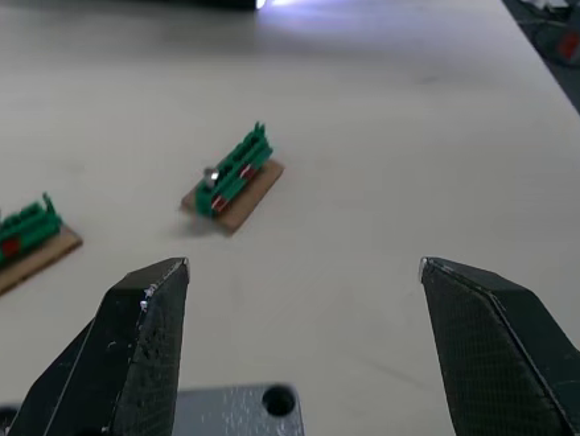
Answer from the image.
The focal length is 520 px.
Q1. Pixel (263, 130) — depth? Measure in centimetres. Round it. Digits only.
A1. 23

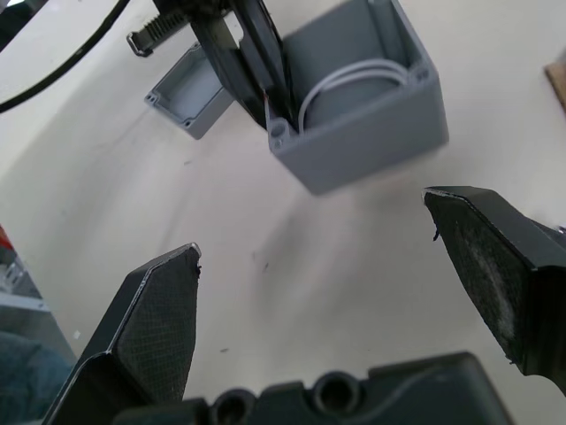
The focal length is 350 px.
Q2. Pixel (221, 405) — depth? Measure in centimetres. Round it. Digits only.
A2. 6

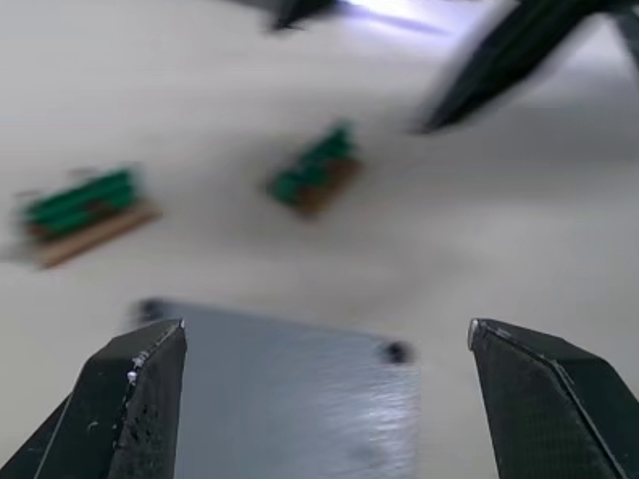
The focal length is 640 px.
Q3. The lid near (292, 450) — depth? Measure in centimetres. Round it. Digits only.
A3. 15

